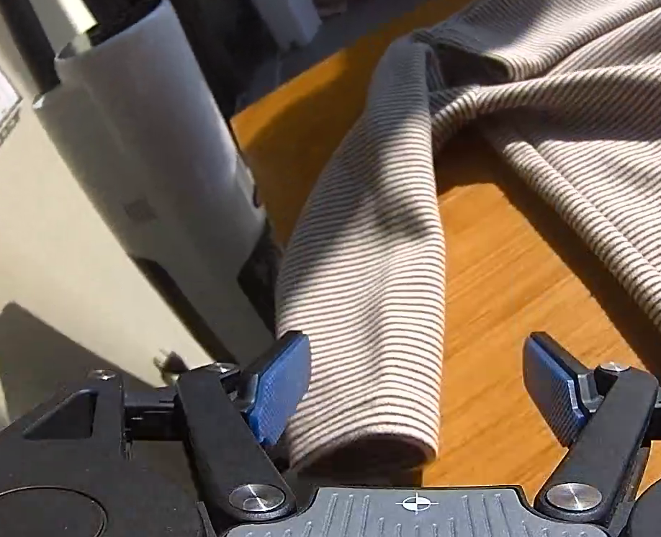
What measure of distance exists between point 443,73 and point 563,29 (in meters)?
0.088

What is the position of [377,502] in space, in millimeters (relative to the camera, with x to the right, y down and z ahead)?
(5, 30, 65)

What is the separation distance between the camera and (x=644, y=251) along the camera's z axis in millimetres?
208

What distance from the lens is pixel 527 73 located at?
302 mm

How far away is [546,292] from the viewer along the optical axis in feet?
0.795

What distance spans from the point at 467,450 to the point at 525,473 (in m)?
0.028

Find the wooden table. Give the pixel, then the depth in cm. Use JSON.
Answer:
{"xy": [507, 268], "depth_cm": 25.9}

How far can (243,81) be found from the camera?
5.902 ft

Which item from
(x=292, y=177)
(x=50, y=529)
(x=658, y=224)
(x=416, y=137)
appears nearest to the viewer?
(x=50, y=529)

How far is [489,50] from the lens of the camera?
1.049 feet

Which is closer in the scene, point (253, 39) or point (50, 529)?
point (50, 529)

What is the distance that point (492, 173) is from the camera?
11.72 inches

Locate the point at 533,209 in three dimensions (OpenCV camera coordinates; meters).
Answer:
(0.107, -0.030, 0.271)

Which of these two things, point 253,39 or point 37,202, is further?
point 253,39

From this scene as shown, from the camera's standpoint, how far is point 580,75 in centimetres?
26.8

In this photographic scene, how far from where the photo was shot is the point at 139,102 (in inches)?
15.62

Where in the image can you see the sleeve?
[370,254]

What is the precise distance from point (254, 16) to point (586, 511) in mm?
2267

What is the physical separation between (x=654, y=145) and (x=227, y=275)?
39.1cm
